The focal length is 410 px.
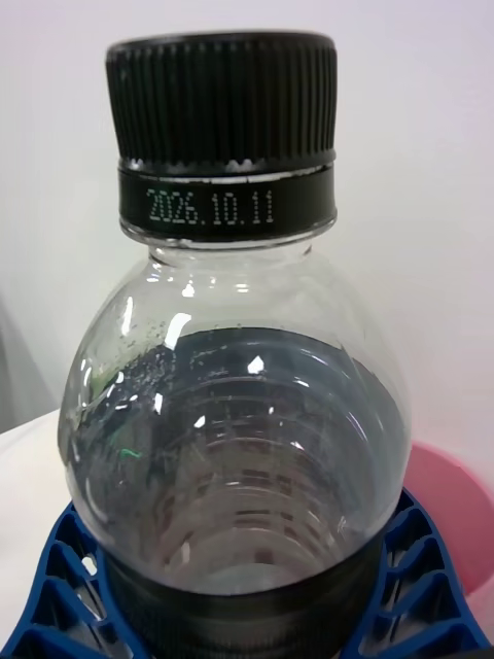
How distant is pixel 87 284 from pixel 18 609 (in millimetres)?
483

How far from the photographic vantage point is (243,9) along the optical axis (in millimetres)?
351

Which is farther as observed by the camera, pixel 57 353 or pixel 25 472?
pixel 57 353

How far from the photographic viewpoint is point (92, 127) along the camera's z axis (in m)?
0.55

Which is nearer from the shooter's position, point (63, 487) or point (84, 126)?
point (84, 126)

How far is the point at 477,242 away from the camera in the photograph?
269mm

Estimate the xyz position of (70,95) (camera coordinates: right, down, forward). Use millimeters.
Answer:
(-247, -340, 573)

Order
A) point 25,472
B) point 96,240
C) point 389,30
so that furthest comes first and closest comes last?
point 25,472
point 96,240
point 389,30

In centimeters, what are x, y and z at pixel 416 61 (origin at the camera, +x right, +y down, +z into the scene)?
(11.5, -18.1, 26.6)

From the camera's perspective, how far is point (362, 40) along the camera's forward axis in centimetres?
28.5

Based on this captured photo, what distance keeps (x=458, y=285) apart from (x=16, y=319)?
45.86 inches

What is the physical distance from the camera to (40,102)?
0.65 m

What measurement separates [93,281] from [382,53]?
1.856 ft

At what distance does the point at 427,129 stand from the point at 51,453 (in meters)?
0.82

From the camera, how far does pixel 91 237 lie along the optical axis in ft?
2.15

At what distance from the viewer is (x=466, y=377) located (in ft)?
0.99

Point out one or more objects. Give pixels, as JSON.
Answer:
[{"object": "bottle", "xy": [232, 412]}]

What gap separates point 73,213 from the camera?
2.222 ft
